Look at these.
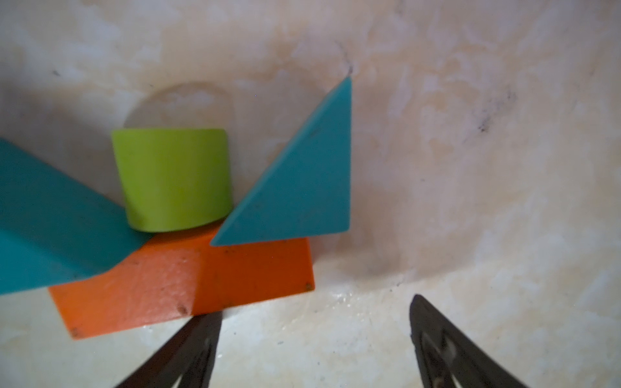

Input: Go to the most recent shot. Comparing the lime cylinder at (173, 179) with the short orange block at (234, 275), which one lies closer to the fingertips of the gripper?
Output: The short orange block
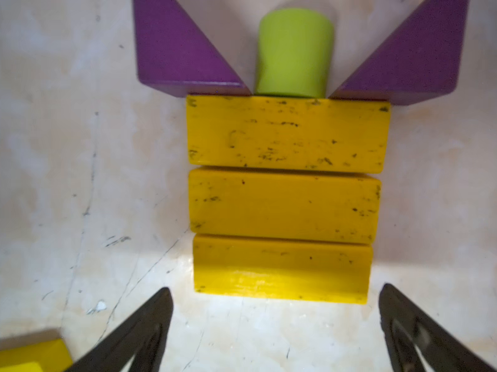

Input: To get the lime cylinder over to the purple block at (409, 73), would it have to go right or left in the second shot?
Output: Right
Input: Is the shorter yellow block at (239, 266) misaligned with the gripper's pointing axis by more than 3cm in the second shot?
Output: No
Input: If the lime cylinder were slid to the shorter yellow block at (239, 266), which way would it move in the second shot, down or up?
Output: Down
